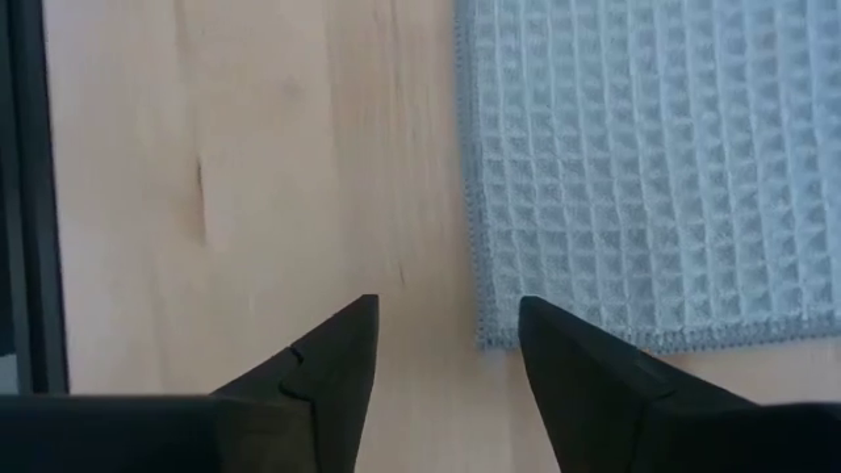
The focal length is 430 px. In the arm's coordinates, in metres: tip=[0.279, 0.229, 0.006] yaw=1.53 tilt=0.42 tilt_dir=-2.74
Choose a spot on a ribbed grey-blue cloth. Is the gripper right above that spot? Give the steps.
Ribbed grey-blue cloth: pixel (649, 107)
Going straight down, the gripper lands at: (463, 304)
Offset right in the image ≈ 0.052 m
Offset up in the image ≈ 0.056 m
Image right, in the arm's axes = (cos(yaw), sin(yaw)) = (cos(1.53), sin(1.53)) = (0.041, 0.999)
Image up, in the arm's axes = (-sin(yaw), cos(yaw)) = (-0.999, 0.041)
Move = offset right × image right + offset up × image up = 0.052 × (0.041, 0.999) + 0.056 × (-0.999, 0.041) = (-0.054, 0.054) m
Goal = tip + move = (0.279, 0.229) + (-0.054, 0.054) = (0.225, 0.283) m
Distance to move = √((-0.054)² + 0.054²) = 0.076 m
Lined up (within 0.02 m)? 0.076 ≥ 0.02, so no
